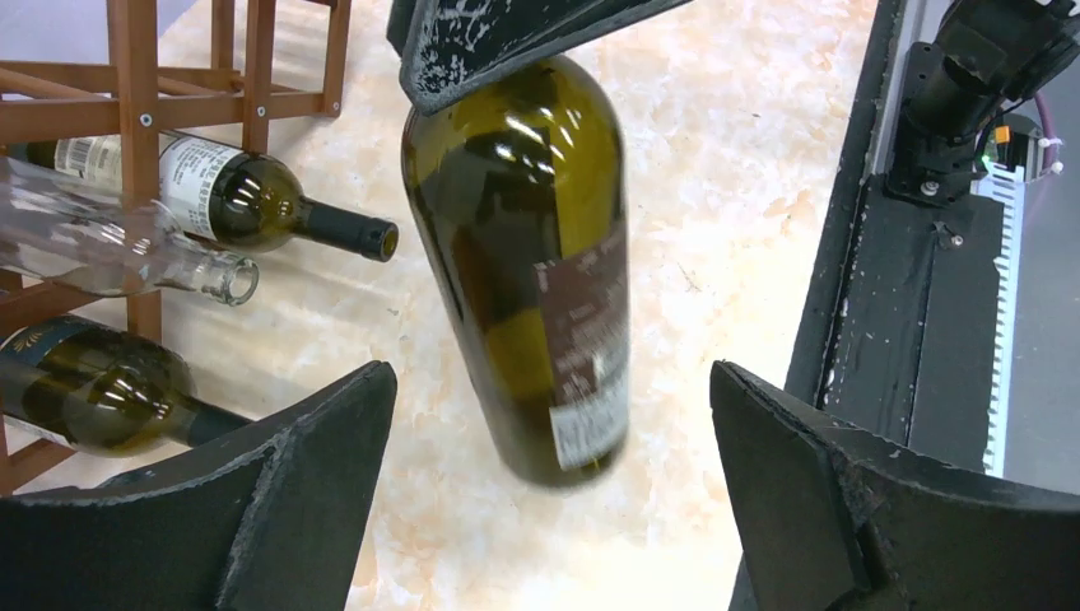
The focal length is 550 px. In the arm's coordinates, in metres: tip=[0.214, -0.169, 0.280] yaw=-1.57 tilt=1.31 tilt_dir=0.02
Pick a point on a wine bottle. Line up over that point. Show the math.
Wine bottle: pixel (96, 387)
Where the gripper would land: (566, 452)
Error right in the image: about -0.279 m
Error up in the image: about 0.045 m
Image right, in the arm's axes = (cos(yaw), sin(yaw)) = (cos(-1.57), sin(-1.57)) = (0.001, -1.000)
Image up, in the arm's axes = (-sin(yaw), cos(yaw)) = (1.000, 0.001)
Move = error right * image right + error up * image up = -0.279 * (0.001, -1.000) + 0.045 * (1.000, 0.001) = (0.045, 0.279) m
New position = tip + move = (0.214, -0.169) + (0.045, 0.279) = (0.259, 0.110) m
Distance to move = sqrt(0.045^2 + 0.279^2) = 0.283 m
Lined up to begin with (within 0.02 m)? 0.283 >= 0.02, so no
